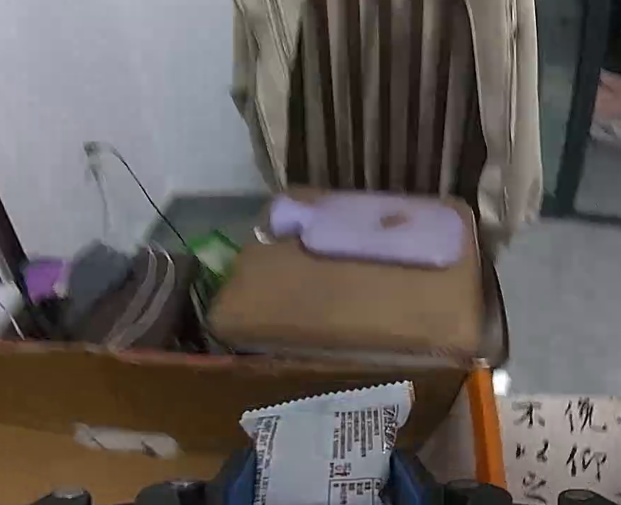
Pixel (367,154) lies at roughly 37 inches from the camera.
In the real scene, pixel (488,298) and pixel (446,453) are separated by 23 inches, point to point.
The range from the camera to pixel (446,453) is 7 inches.
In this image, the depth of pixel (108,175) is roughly 53 inches.
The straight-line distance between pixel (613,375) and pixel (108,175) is 55 inches.
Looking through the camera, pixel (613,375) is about 44 inches away.
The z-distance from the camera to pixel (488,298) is 29 inches.
